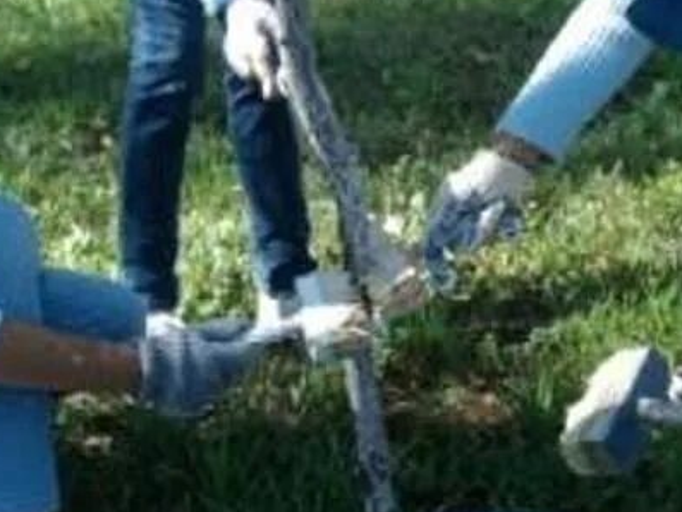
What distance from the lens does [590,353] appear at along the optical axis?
3425mm

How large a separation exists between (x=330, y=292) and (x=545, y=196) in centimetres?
168

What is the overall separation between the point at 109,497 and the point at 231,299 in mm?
871

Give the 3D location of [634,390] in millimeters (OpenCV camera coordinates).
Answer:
(269, 123, 2047)

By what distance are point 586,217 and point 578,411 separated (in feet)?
6.87

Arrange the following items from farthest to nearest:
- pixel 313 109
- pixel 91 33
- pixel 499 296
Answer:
pixel 91 33
pixel 499 296
pixel 313 109

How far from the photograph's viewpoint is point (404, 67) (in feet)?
18.0

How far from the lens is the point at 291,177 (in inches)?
138

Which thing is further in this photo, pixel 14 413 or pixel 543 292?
pixel 543 292

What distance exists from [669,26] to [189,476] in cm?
161

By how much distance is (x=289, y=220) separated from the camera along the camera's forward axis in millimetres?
3543

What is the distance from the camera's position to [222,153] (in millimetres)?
4732

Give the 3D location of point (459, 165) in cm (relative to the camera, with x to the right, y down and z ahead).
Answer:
(25, -19, 465)

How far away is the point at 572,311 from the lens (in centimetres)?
366

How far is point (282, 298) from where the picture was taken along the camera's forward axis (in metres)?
3.58

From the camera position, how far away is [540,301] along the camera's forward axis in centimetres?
373

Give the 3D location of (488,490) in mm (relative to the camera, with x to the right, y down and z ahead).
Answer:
(200, 317, 3042)

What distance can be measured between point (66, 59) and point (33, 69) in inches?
5.4

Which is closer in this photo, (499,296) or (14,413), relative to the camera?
(14,413)

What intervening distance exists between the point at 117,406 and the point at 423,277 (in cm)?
74

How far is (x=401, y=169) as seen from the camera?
462cm

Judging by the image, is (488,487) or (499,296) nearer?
(488,487)

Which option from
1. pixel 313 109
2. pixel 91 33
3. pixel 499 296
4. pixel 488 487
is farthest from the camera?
pixel 91 33
